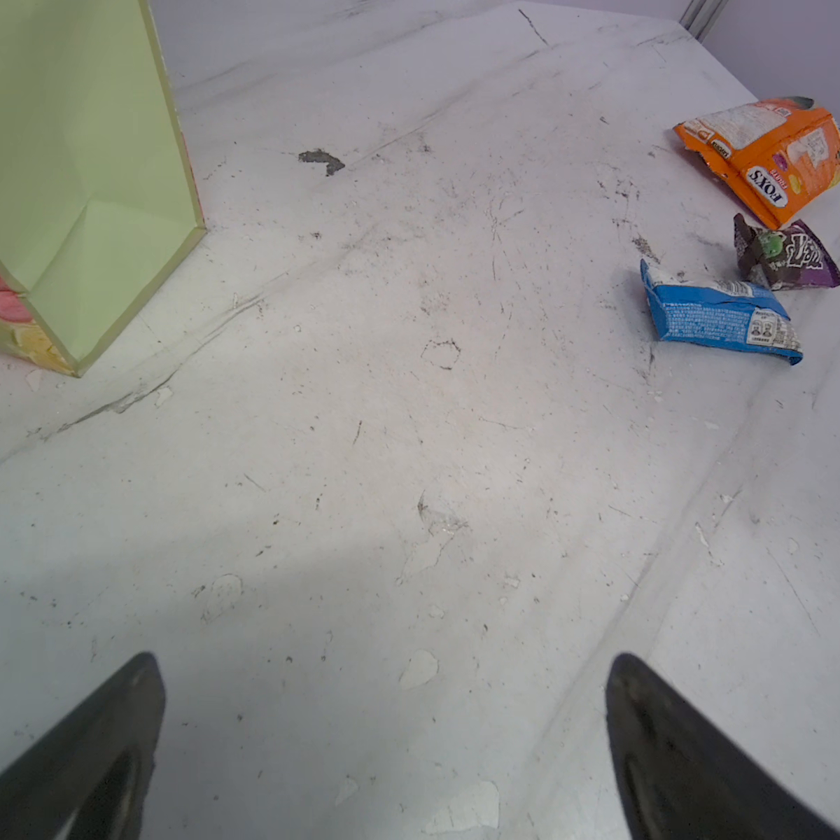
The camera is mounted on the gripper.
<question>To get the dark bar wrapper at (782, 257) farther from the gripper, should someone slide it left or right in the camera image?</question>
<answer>right</answer>
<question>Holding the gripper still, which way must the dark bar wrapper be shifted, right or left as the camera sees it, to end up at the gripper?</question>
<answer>left</answer>
